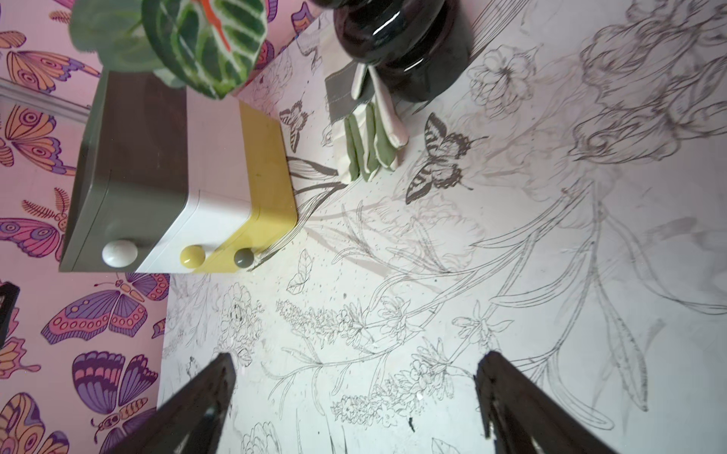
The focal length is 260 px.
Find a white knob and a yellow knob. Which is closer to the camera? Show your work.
White knob: at (119, 252), depth ≈ 27.2 cm
Yellow knob: at (193, 252), depth ≈ 33.3 cm
Depths: 27.2 < 33.3
Closer: white knob
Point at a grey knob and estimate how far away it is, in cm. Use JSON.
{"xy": [243, 256], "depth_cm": 38.5}
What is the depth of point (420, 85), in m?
0.253
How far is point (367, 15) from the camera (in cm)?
20.1
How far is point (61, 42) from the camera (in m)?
0.505
